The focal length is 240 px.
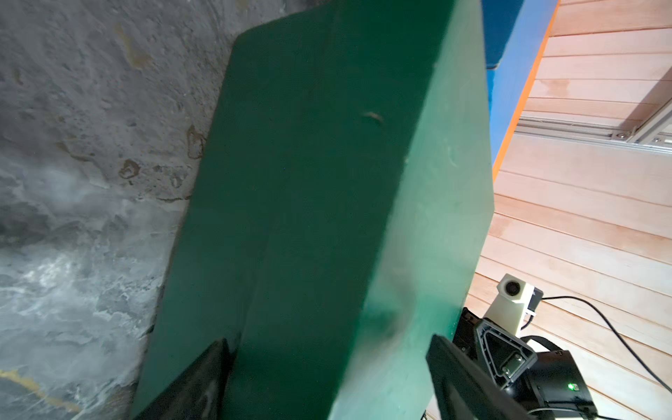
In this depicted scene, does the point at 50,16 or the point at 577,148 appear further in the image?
the point at 577,148

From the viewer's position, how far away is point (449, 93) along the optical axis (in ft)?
0.244

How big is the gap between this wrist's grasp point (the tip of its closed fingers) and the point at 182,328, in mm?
77

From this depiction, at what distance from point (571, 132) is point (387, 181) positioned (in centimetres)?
91.5

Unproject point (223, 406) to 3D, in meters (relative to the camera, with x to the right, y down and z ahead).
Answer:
(-0.038, 0.064, 0.083)

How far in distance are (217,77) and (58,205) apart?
89mm

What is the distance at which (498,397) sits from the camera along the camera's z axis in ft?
0.212

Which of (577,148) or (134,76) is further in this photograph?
(577,148)

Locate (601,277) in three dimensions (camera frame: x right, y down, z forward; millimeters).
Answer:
(690, 149, 598)

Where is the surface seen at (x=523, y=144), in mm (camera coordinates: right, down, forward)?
(596, -204, 725)

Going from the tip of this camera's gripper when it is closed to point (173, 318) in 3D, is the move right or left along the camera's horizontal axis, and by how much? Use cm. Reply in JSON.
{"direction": "left", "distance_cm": 8.3}

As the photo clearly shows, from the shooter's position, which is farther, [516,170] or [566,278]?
[516,170]

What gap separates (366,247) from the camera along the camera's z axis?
0.223 ft

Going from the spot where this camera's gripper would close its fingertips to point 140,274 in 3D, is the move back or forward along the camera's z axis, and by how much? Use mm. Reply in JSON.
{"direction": "forward", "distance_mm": 32}

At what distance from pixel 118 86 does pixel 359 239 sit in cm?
11.7

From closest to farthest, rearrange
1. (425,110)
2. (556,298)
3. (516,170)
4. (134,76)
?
(425,110) → (134,76) → (556,298) → (516,170)

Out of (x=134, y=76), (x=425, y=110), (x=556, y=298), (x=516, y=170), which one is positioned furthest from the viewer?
(x=516, y=170)

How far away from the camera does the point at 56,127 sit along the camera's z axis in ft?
0.293

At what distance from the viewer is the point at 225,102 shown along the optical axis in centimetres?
12.3

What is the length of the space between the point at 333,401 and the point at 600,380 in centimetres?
87.9

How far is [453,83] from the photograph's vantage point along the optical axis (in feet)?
0.242

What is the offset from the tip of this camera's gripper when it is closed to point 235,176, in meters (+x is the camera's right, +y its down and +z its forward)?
(-0.044, -0.067, 0.014)

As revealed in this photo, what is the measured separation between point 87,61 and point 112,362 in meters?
0.140

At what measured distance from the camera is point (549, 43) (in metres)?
0.513

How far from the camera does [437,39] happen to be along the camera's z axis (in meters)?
0.063

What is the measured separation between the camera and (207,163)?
0.125m

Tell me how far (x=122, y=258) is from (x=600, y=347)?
3.067 ft
